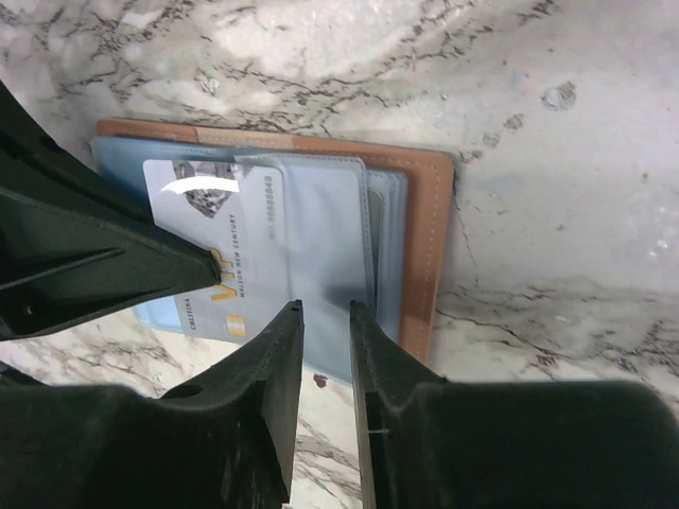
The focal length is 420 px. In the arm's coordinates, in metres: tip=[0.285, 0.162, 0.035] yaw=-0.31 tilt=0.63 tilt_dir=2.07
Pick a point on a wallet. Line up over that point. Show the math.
Wallet: at (428, 170)
Going straight down, the gripper lands at: (338, 300)
Offset right in the image ≈ 0.027 m
Offset up in the image ≈ 0.050 m
Image right, in the arm's axes = (cos(yaw), sin(yaw)) = (cos(-0.31), sin(-0.31)) = (0.952, -0.305)
Image up, in the arm's axes = (-sin(yaw), cos(yaw)) = (0.305, 0.952)
Move = offset right × image right + offset up × image up = 0.027 × (0.952, -0.305) + 0.050 × (0.305, 0.952) = (0.041, 0.039) m
New position = tip + move = (0.285, 0.162) + (0.041, 0.039) = (0.326, 0.201) m
Distance to move = √(0.041² + 0.039²) = 0.057 m
Lined up before moving (within 0.02 m)? 0.057 ≥ 0.02, so no
